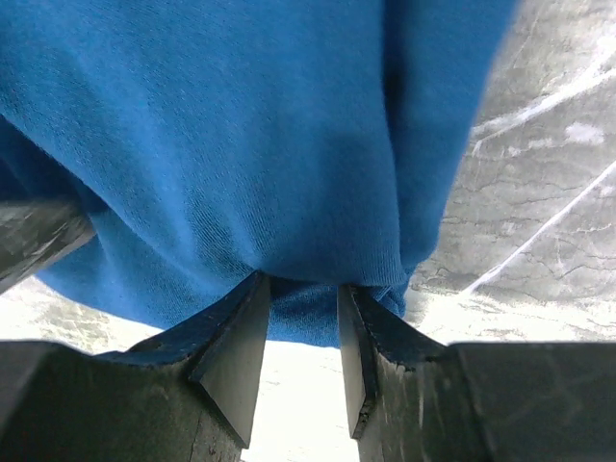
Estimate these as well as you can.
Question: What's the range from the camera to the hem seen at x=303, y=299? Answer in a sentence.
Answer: The distance between the camera and the hem seen at x=303, y=299 comes out to 15.1 centimeters.

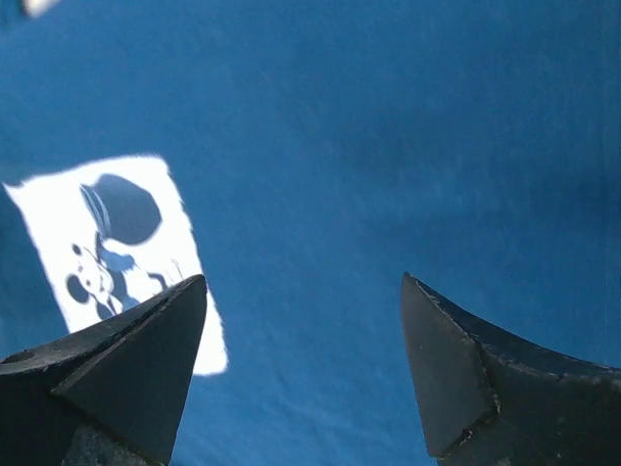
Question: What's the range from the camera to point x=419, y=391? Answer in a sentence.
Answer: The distance between the camera and point x=419, y=391 comes out to 12.1 centimeters.

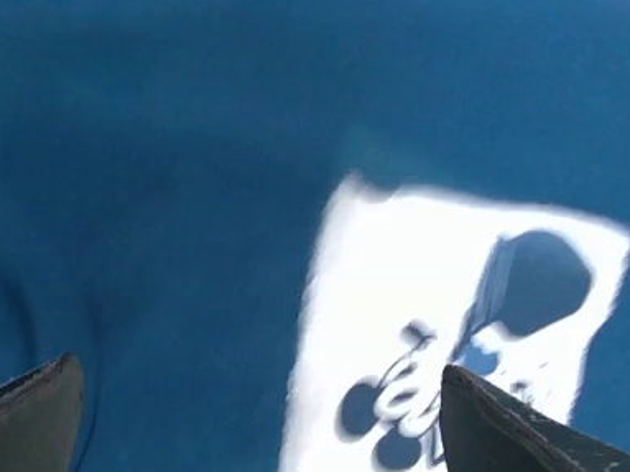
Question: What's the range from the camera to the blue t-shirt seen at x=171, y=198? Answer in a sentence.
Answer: The distance between the camera and the blue t-shirt seen at x=171, y=198 comes out to 22.7 centimeters.

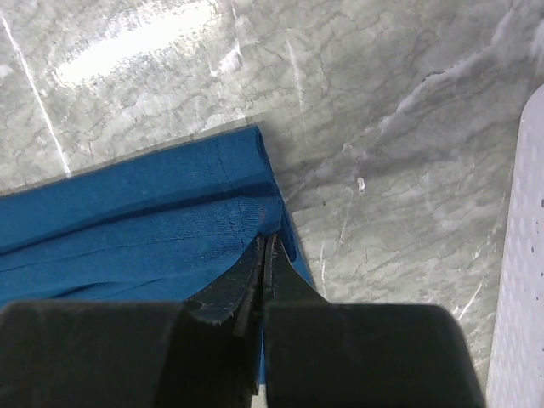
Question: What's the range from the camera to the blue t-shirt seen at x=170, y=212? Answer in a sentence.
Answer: The distance between the camera and the blue t-shirt seen at x=170, y=212 comes out to 17.5 centimeters.

